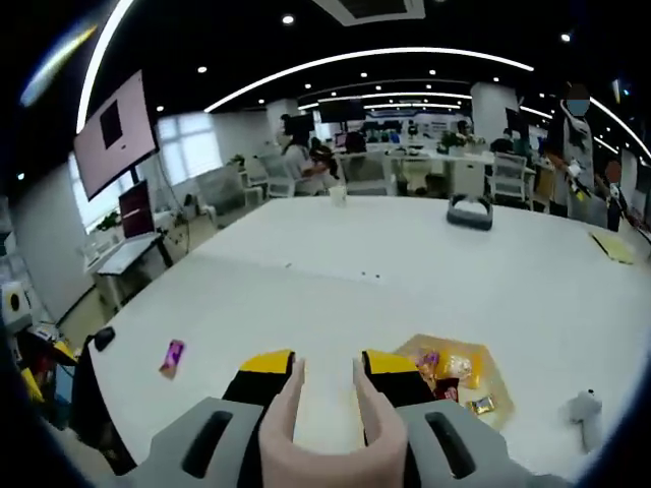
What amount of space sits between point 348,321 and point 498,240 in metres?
0.525

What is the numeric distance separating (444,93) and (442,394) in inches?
258.15

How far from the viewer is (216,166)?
4.600m

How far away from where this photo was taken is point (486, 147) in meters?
2.608

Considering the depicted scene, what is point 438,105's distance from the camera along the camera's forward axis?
4.274m

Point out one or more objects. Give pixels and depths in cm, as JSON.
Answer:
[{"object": "cup", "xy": [337, 195], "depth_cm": 87.4}, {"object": "dark headset", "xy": [470, 212], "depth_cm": 58.0}, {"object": "container", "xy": [488, 358], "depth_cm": 21.2}, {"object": "candy bar", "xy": [172, 356], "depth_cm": 29.8}]

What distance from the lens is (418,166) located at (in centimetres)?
417.2

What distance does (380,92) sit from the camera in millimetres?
4693

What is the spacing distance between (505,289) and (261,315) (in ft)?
1.705

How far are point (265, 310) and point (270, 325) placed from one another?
4.6cm

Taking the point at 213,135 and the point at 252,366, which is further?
the point at 213,135

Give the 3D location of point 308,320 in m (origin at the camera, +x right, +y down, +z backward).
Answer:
(-0.037, 0.127, -0.383)

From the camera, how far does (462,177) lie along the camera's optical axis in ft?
6.888

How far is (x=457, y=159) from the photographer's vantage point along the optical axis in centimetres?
205.3

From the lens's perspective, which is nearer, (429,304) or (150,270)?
(429,304)

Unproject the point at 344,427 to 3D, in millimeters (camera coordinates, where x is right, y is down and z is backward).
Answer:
(20, 221, -205)

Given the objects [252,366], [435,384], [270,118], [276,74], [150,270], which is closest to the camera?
[252,366]

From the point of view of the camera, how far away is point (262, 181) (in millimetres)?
3182
